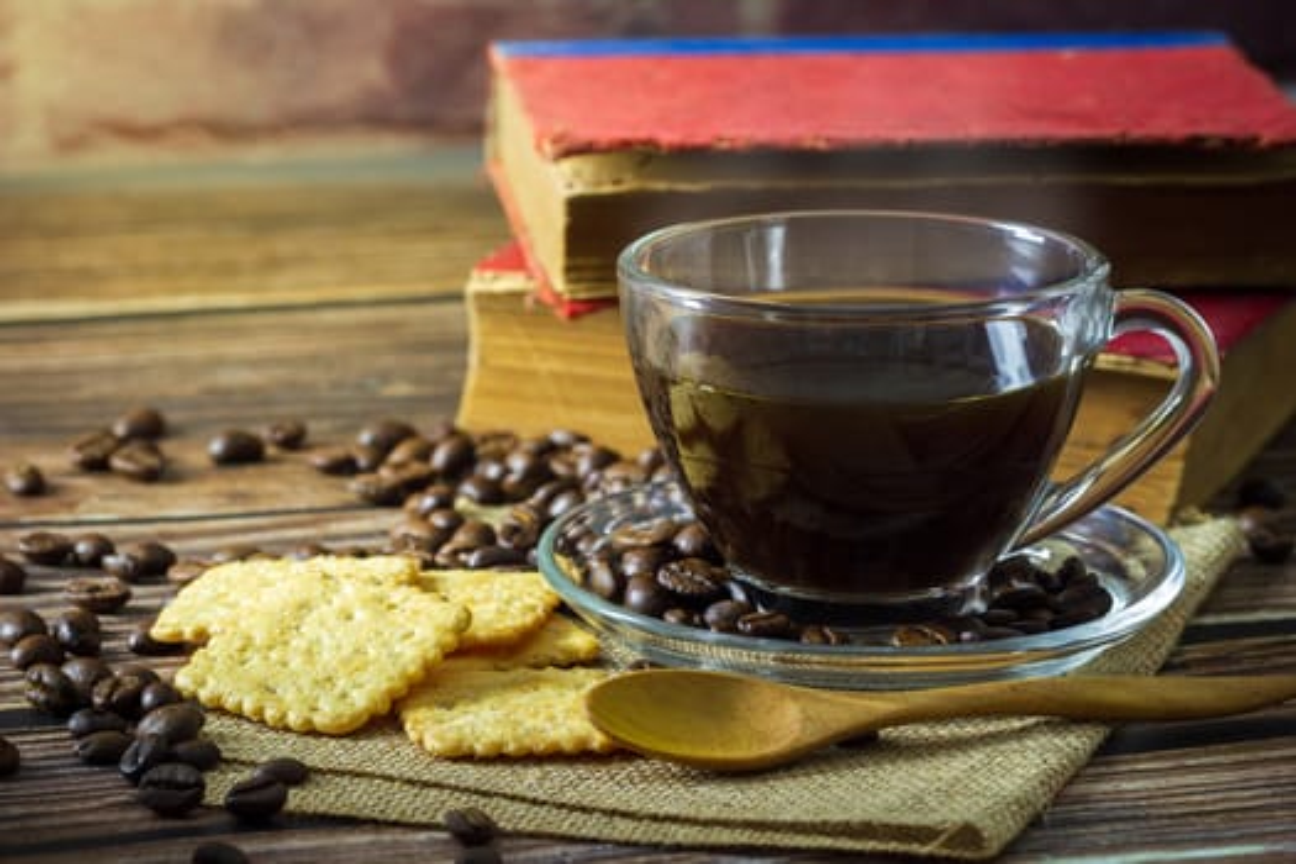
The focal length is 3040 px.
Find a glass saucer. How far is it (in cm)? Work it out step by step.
Position in the image: (875, 667)
Edge pixels: (549, 583), (1161, 608)
Size in the image = sqrt((1161 - 549)**2 + (608 - 583)**2) = 613 px
Actual size ~ 12.8 cm
Distance = focal length * actual size / size in the image = 3040 * 12.8 / 613 = 63.5 cm
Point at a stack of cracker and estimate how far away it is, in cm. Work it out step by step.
Position in the image: (388, 655)
Edge pixels: (156, 620), (606, 675)
Size in the image = sqrt((606 - 156)**2 + (675 - 620)**2) = 453 px
Actual size ~ 9.6 cm
Distance = focal length * actual size / size in the image = 3040 * 9.6 / 453 = 64.4 cm
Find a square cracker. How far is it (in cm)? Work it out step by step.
Position in the image: (324, 652)
Edge pixels: (178, 687), (470, 618)
Size in the image = sqrt((470 - 178)**2 + (687 - 618)**2) = 300 px
Actual size ~ 6.3 cm
Distance = focal length * actual size / size in the image = 3040 * 6.3 / 300 = 63.8 cm
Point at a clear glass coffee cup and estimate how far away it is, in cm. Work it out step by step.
Position in the image: (889, 393)
Edge pixels: (638, 383), (1210, 398)
Size in the image = sqrt((1210 - 638)**2 + (398 - 383)**2) = 572 px
Actual size ~ 12.2 cm
Distance = focal length * actual size / size in the image = 3040 * 12.2 / 572 = 64.8 cm
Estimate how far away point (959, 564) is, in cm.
65.6
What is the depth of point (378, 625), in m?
0.645
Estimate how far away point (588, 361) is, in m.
0.818
